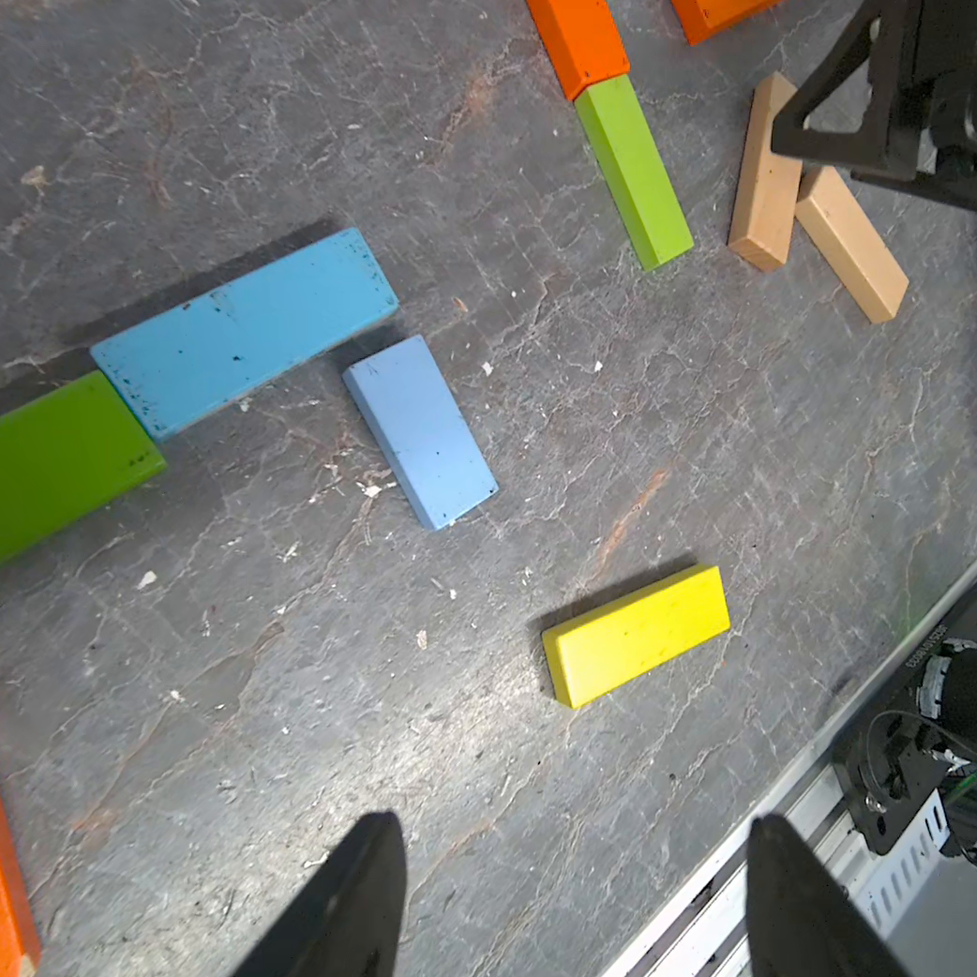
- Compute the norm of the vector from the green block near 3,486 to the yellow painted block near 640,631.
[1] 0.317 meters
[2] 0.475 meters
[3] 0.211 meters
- 3
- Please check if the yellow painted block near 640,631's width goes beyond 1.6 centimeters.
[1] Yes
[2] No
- 1
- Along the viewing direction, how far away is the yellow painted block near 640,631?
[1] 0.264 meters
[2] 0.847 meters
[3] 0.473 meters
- 1
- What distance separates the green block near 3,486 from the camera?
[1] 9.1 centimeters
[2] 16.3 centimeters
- 2
